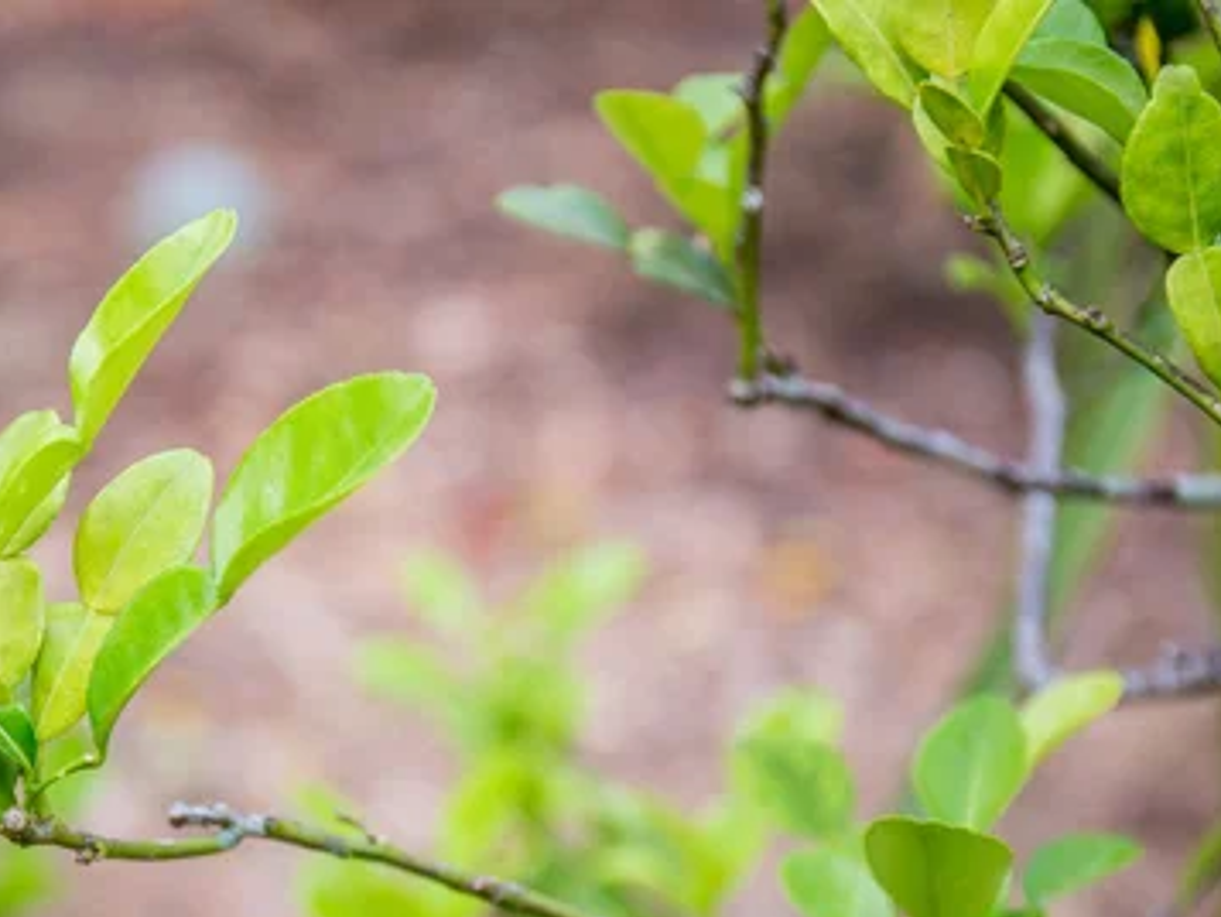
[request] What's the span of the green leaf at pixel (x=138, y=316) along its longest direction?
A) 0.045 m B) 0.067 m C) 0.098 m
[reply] A
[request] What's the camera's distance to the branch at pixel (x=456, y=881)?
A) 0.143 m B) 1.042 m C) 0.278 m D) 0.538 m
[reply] D
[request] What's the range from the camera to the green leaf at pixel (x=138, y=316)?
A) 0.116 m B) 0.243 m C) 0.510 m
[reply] C
